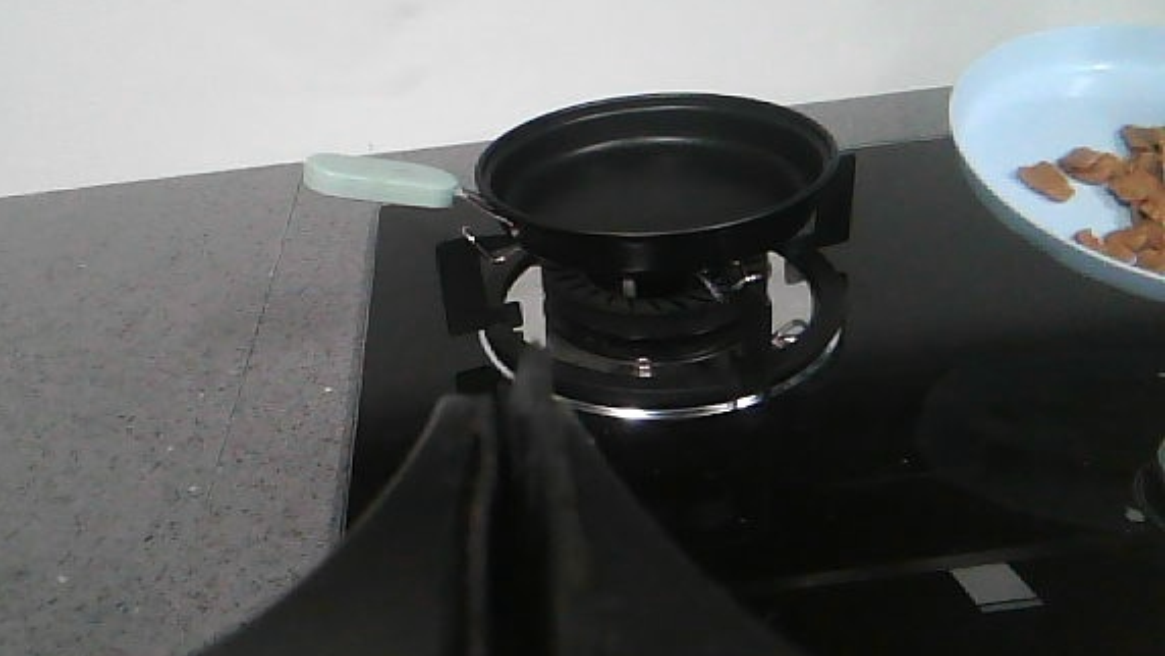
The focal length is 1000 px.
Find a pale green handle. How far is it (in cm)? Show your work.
Position in the image: (375, 180)
Edge pixels: (303, 172), (459, 189)
Apparent size = sqrt((459 - 303)^2 + (189 - 172)^2) = 157 px
Physical size: about 6.6 cm
Depth = focal length * physical size / apparent size = 1000 * 6.6 / 157 = 42.0 cm
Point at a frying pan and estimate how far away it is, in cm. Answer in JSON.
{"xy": [650, 184], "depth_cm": 50.5}
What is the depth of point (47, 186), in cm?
74.0
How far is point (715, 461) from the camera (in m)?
0.403
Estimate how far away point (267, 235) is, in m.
0.641
